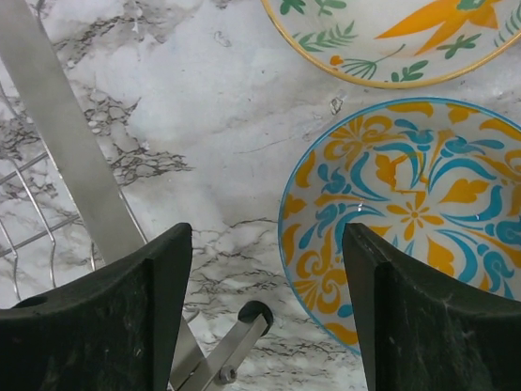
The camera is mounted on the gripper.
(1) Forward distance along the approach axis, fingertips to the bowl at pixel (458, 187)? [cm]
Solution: 3.4
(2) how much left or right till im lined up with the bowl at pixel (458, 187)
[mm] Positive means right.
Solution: +95
